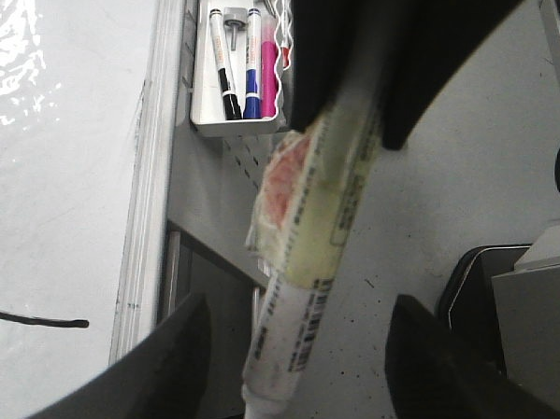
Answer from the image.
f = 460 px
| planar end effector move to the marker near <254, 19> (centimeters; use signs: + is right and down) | (-4, -8) |
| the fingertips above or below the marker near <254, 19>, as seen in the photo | below |
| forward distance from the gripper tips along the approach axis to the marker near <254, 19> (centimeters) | 42 |
